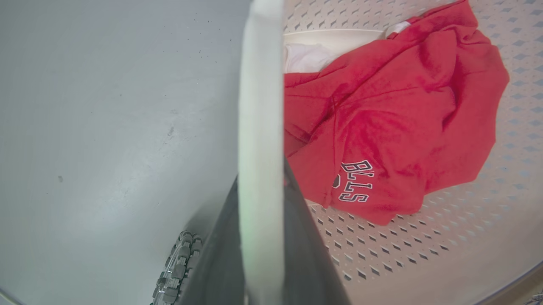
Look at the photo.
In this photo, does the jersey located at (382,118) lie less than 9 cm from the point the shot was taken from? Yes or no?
No
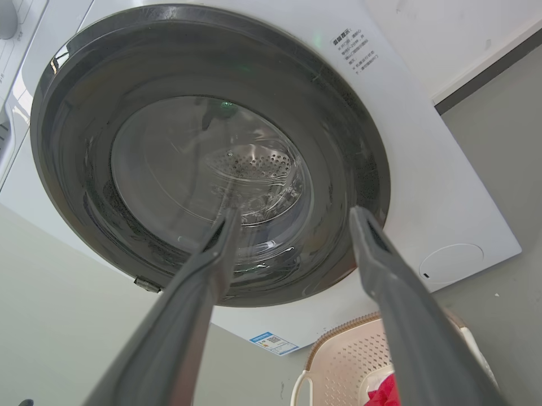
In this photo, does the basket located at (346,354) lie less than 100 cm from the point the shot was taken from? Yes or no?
Yes
